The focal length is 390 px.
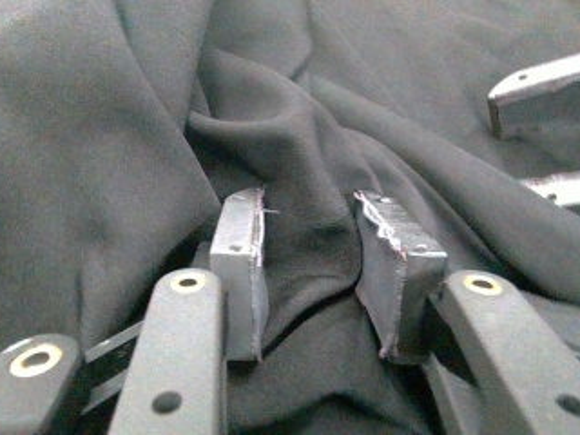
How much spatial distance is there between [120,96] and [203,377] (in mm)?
73

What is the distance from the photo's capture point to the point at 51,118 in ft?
0.292

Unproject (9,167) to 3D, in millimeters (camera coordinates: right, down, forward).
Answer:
(-63, -11, 85)

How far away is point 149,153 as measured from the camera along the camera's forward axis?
9.7 centimetres

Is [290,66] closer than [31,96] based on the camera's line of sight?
No

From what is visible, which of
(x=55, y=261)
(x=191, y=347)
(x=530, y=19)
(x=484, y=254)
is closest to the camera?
(x=191, y=347)

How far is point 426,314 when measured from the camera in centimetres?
8.0

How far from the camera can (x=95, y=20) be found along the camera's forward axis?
0.309ft

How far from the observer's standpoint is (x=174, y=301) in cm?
7.0

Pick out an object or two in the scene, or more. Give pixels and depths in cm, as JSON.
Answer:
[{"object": "black garment", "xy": [69, 182], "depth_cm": 9.0}]

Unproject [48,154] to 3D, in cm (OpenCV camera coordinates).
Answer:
(-5.7, -1.5, 8.9)

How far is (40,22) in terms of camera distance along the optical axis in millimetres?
89

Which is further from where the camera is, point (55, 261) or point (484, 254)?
point (484, 254)

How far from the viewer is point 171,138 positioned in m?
0.099

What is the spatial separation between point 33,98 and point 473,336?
103mm

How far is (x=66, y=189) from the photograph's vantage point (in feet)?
0.294
